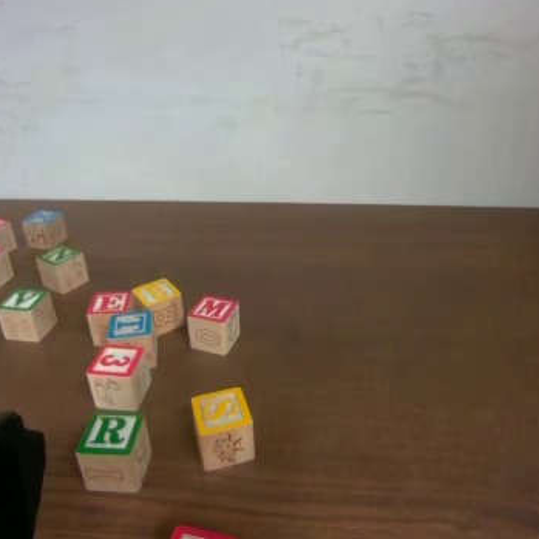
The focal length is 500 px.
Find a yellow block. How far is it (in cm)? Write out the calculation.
Position in the image: (221, 410)
Opposite edges: (194, 417), (246, 405)
Size in the image = √((246 − 194)² + (417 − 405)²) = 53 px
True size ≈ 3.0 cm
Depth = focal length × true size ÷ size in the image = 500 × 3.0 ÷ 53 = 28.3 cm
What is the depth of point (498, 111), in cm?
55.6
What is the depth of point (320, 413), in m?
0.326
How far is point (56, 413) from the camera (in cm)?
33.0
